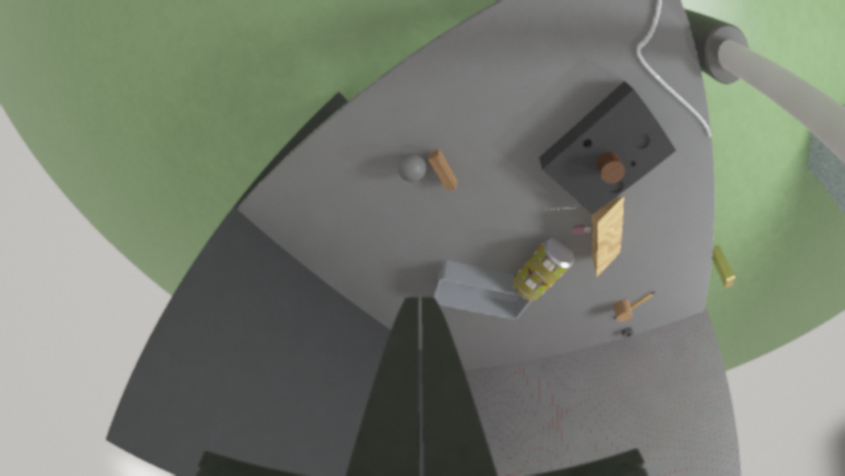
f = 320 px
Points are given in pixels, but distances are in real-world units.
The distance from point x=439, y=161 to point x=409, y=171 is 1.8 inches.
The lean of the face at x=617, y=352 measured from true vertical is 0 deg.
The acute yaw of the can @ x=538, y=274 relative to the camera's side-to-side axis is 74 deg.
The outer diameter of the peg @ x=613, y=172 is 1.4 inches.
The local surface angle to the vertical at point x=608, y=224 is 50 deg.
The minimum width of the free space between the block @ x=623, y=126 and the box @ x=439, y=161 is 5.2 inches.
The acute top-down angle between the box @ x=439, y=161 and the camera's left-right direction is 61 deg.
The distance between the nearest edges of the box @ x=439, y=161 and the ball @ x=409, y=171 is 0.3 inches.
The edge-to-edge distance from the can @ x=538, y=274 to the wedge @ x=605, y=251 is 1.7 inches.
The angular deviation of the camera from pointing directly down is 47 deg.
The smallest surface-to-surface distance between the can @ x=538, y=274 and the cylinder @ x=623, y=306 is 9.2 inches.
